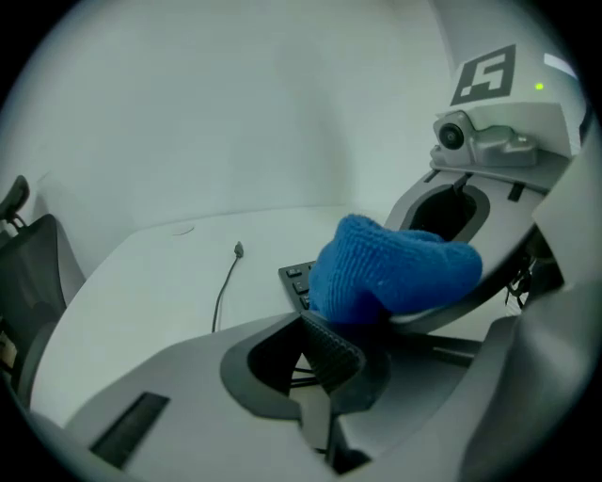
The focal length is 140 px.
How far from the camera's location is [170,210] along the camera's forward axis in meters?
0.322

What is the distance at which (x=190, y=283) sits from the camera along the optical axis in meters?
0.161

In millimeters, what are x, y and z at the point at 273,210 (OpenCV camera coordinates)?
(-94, -101, 458)

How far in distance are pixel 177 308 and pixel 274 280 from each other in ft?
0.414

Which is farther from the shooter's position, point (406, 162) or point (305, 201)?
point (406, 162)

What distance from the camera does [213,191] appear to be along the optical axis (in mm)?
364

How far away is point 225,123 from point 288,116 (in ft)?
0.617

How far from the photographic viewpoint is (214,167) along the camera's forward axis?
1.104 ft

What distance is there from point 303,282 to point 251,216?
0.317m

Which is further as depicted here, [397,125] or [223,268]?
[397,125]

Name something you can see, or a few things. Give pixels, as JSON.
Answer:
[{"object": "cloth", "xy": [389, 269]}]

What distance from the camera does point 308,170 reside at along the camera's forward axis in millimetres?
464

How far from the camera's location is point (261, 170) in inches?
15.75

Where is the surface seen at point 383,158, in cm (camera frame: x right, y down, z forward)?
(39.8, -40.1, 57.9)

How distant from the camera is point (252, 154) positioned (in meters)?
0.367

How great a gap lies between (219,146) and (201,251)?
0.974 ft

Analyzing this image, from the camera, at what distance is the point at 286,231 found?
1.063 ft

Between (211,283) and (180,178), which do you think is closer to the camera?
(211,283)
